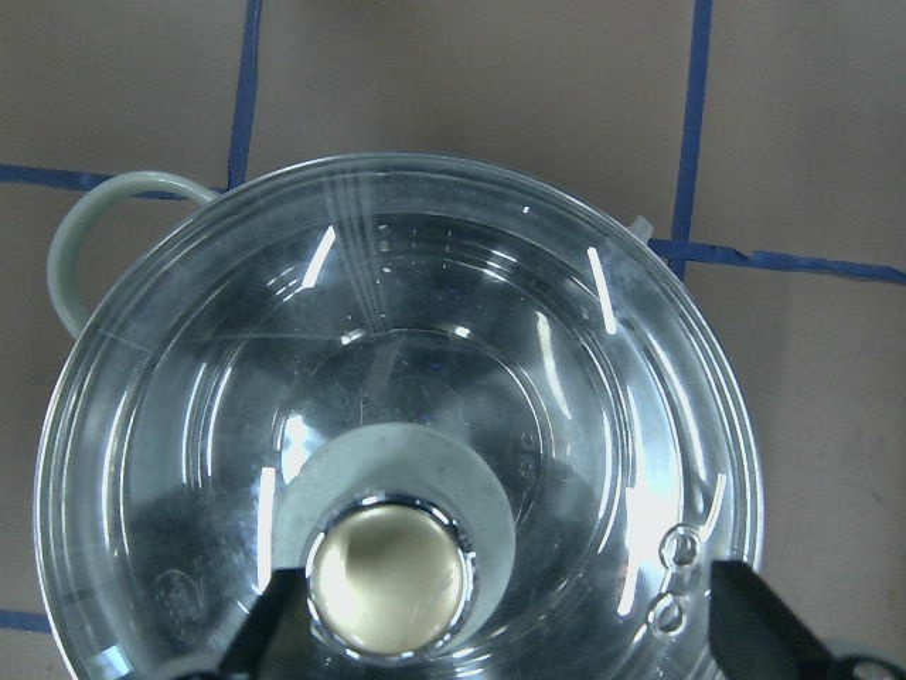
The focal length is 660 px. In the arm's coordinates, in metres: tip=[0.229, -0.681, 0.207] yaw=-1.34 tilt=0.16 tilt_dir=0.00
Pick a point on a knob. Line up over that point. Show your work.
Knob: at (390, 573)
Where the gripper would land: (495, 551)
Offset right in the image ≈ -0.028 m
Offset up in the image ≈ 0.002 m
Image right, in the arm's axes = (cos(yaw), sin(yaw)) = (cos(-1.34), sin(-1.34)) = (0.229, -0.973)
Image up, in the arm's axes = (-sin(yaw), cos(yaw)) = (0.973, 0.229)
Move = offset right × image right + offset up × image up = -0.028 × (0.229, -0.973) + 0.002 × (0.973, 0.229) = (-0.004, 0.028) m
New position = tip + move = (0.229, -0.681) + (-0.004, 0.028) = (0.225, -0.653) m
Length of the move = √((-0.004)² + 0.028²) = 0.028 m
Lined up to begin with (within 0.02 m)? 0.028 ≥ 0.02, so no
